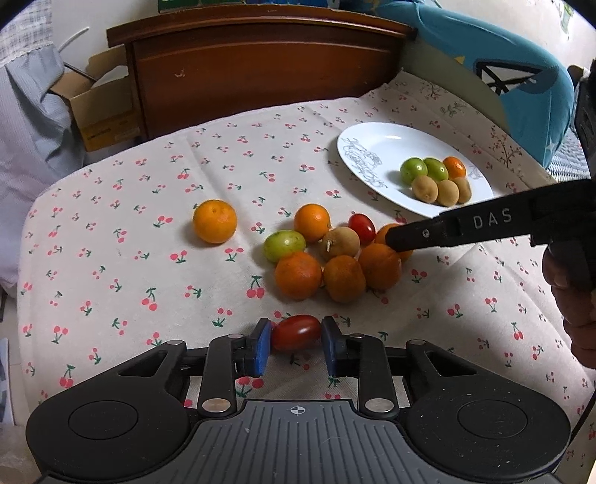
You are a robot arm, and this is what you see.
(1) After exchanging the two side halves of this picture, would the left half contain the part of the cherry-print cloth @ 119,278?
Solution: no
(2) If you were moving the cherry-print cloth @ 119,278 instead, would you move it left or right, as the camera sees it, to put it dead centre?
Solution: right
(3) If the arm was aimed at the orange @ 214,217 but stopped at the red cherry tomato @ 358,222, on which side of its target did it miss, left or right?
Solution: right
